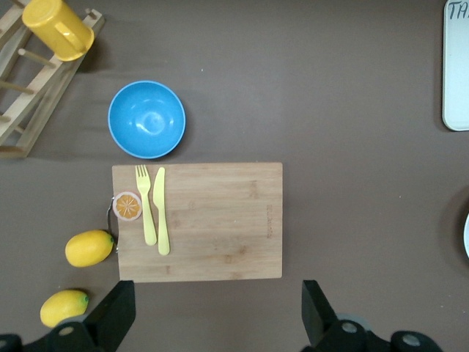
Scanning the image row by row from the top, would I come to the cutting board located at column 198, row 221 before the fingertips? yes
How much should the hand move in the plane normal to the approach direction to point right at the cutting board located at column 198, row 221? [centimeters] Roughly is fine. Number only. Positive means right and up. [-7, -6]
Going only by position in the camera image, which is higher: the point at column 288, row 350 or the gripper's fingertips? the gripper's fingertips
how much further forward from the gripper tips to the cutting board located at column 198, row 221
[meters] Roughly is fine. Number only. 0.39
